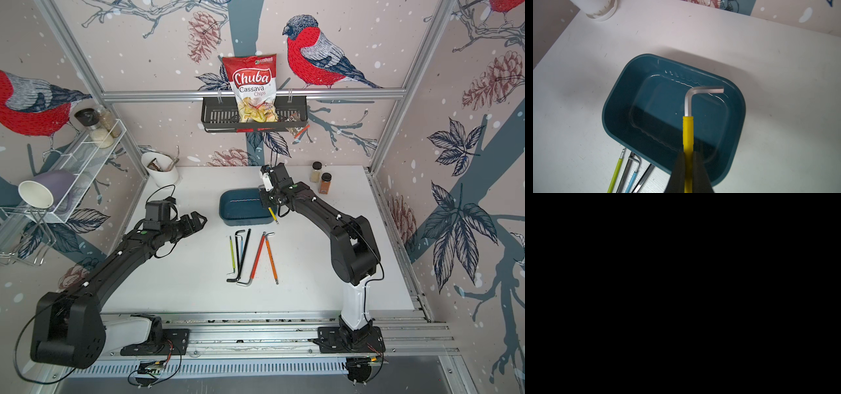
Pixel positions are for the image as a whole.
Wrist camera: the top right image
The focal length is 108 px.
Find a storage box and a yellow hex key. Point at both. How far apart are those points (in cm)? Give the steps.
Storage box: pixel (616, 103), depth ≈ 22.6 cm
Yellow hex key: pixel (688, 129), depth ≈ 8.9 cm
Offset across the image ≈ 14.9 cm
Depth offset = 22.6 - 8.9 = 13.7 cm
Distance = √(offset across the image² + depth offset²) = √(14.9² + 13.7²) = 20.2 cm
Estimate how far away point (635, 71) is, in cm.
24.3
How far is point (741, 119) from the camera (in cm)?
16.7
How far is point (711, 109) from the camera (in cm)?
23.5
